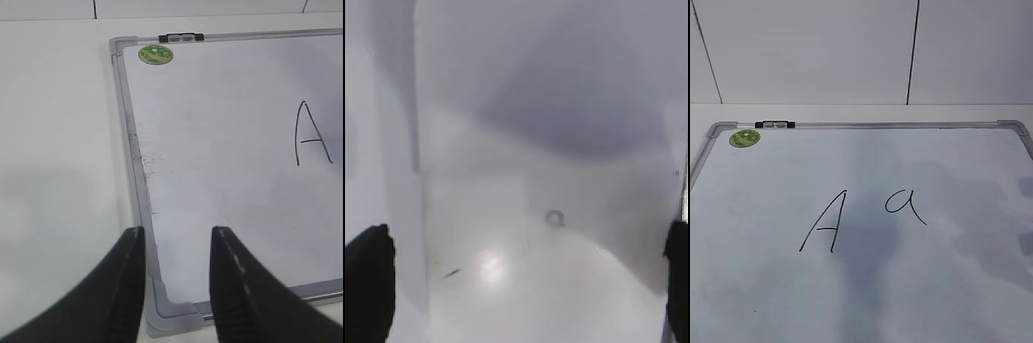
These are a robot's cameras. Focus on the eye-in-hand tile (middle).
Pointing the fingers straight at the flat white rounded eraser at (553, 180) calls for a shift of 0.6cm right and 1.8cm up.
